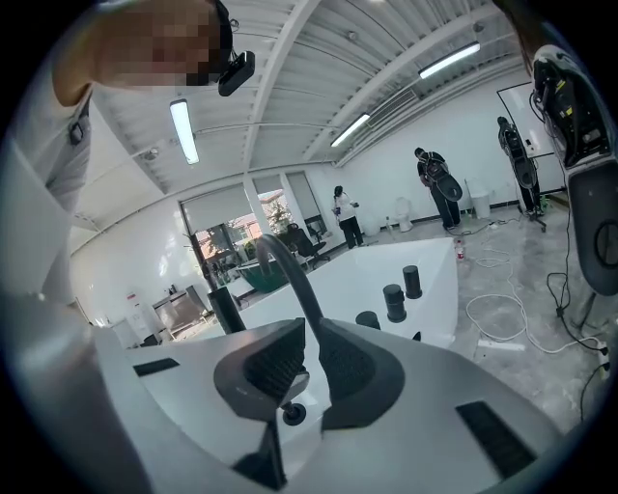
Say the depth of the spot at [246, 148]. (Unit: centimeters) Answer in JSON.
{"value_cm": 233.7}
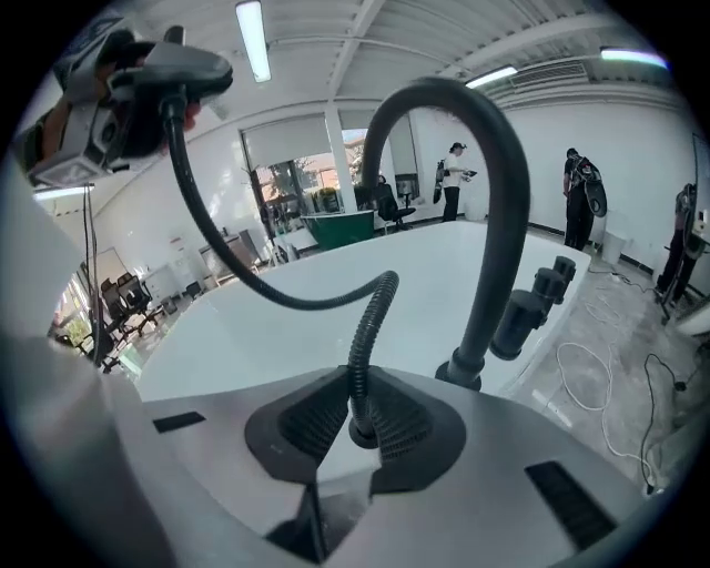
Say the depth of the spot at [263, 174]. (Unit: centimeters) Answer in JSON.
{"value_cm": 248.9}
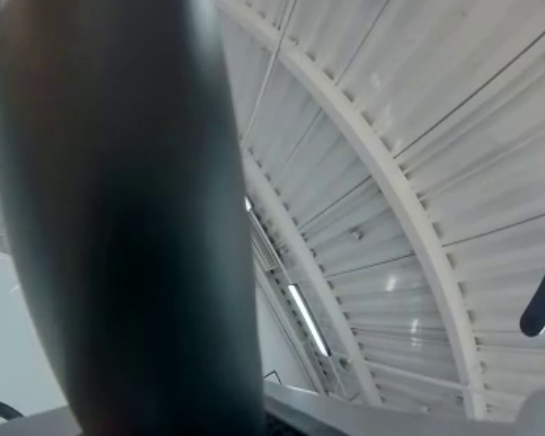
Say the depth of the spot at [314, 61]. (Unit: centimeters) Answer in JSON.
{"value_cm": 197.8}
